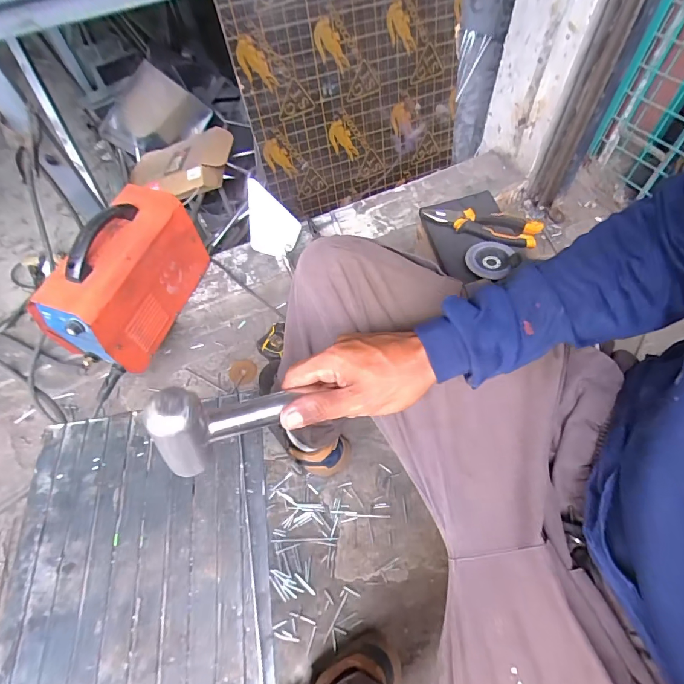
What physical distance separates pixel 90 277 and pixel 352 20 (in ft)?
2.445

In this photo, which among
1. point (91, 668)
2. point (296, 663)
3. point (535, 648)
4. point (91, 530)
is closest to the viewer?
point (535, 648)

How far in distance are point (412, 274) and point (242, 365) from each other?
59.2 cm

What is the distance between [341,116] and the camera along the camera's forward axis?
0.962m

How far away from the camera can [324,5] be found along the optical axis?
0.797m

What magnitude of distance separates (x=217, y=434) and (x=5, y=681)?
0.299m

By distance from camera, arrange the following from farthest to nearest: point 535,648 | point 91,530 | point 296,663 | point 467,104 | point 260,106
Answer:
point 467,104
point 260,106
point 296,663
point 91,530
point 535,648

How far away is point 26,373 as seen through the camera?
82.8 centimetres

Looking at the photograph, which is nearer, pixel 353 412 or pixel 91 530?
pixel 353 412

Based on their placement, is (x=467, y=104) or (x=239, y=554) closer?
(x=239, y=554)

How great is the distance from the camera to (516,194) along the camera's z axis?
1081mm

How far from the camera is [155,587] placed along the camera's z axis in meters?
0.375

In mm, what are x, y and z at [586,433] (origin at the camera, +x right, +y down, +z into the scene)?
(224, 84, 362)

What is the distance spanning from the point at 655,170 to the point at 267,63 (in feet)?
3.045

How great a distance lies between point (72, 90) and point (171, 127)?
1.415 feet

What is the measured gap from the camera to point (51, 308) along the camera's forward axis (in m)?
0.675

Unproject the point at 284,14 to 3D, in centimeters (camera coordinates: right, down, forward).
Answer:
(-11.4, -65.3, 78.7)

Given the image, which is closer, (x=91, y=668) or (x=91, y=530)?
(x=91, y=668)

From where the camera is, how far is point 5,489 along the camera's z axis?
0.816m

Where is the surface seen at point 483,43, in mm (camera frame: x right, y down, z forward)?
(362, -763, 1009)

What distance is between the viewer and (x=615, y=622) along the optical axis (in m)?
0.305

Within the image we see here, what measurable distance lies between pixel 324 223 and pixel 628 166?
82.7 centimetres

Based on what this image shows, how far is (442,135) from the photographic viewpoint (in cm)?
110.9
